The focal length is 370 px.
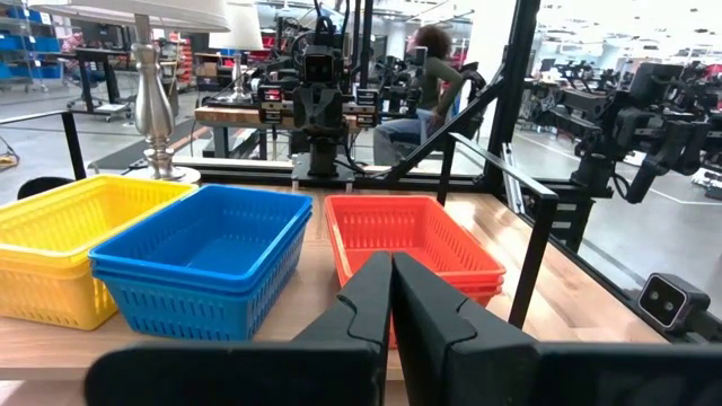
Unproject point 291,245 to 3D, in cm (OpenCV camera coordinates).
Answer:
(-6.5, 3.6, 33.4)

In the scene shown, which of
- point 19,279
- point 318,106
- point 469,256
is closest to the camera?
point 19,279

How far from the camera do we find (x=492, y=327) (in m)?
0.062

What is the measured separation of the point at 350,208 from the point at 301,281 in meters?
0.140

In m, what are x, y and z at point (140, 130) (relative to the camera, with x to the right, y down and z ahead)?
(-0.374, -0.128, 0.608)

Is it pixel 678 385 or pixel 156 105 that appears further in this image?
pixel 156 105

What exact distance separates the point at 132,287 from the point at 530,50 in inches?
29.16

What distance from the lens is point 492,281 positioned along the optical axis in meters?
0.329

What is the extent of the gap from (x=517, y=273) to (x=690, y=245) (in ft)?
10.355

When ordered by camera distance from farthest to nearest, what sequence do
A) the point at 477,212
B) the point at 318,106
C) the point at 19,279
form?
the point at 477,212
the point at 318,106
the point at 19,279

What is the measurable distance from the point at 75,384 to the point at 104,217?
177mm

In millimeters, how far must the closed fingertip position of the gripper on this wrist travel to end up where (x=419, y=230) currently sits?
394

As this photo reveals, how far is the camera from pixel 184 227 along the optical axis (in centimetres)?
34.4

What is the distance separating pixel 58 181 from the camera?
55.7cm

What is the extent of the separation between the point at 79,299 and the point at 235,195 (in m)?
0.159

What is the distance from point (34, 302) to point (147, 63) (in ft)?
1.439

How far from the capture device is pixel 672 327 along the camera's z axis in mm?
381

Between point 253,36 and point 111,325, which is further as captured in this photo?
point 253,36

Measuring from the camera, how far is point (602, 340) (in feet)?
1.240

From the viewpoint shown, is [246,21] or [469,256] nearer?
[469,256]

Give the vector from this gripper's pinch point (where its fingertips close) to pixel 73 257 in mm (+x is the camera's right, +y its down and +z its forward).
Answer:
(-210, 16, 140)

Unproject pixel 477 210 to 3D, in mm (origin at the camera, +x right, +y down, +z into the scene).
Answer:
(219, 8, 700)

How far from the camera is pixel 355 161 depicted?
2.627 ft

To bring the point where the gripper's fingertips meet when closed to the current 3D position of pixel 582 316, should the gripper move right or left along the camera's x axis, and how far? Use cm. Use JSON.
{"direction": "right", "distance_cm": 24.1}

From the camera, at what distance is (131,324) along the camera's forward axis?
271 mm

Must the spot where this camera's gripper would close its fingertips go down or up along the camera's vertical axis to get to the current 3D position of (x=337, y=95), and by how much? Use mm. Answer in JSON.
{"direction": "up", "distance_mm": 196}

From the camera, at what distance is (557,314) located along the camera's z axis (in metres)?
0.416
